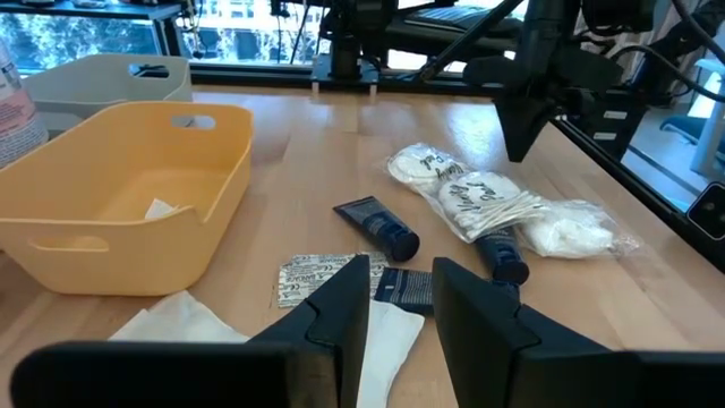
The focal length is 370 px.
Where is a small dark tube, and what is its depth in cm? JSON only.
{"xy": [366, 213], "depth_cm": 34.4}
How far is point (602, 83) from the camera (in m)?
0.376
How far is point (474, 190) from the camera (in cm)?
35.9
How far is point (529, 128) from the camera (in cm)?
42.3
